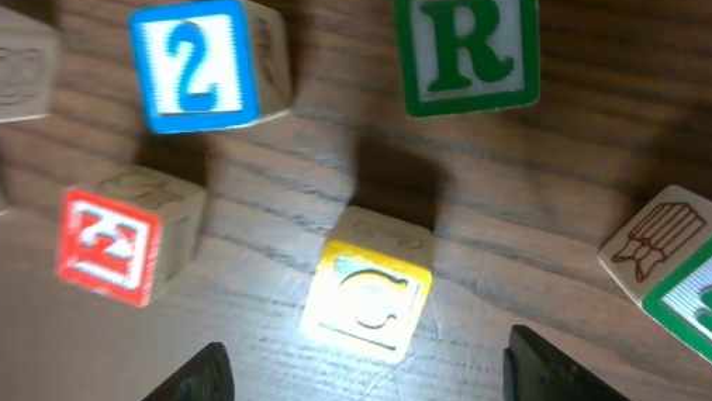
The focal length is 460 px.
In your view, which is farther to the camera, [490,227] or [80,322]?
[80,322]

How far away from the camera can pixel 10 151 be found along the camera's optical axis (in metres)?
0.16

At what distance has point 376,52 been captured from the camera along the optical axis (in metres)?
0.13

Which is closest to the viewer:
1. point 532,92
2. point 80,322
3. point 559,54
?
point 532,92

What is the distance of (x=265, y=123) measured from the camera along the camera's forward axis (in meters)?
0.14

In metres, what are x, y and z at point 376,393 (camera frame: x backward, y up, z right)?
(-0.164, -0.070, 0.007)

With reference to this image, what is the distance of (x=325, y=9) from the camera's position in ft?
0.43

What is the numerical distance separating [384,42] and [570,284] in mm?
93

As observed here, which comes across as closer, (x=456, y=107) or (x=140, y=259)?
(x=456, y=107)

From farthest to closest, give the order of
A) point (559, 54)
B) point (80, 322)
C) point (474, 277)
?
1. point (80, 322)
2. point (474, 277)
3. point (559, 54)

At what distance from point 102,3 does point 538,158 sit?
0.463 ft

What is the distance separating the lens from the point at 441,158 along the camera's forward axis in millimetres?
138

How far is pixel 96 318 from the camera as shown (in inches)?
6.89

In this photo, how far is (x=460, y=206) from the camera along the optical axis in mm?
141

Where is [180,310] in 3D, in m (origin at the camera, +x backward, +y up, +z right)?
(-0.168, -0.041, -0.065)

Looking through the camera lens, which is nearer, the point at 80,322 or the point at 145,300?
the point at 145,300

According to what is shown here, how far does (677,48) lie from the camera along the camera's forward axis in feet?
0.40

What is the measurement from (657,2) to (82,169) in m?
0.18

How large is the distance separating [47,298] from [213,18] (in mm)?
137

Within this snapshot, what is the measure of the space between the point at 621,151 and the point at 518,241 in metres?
0.04

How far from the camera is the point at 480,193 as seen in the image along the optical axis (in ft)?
0.46

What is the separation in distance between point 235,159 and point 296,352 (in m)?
0.07

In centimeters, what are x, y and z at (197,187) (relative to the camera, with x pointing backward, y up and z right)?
(-15.1, 0.4, -5.2)
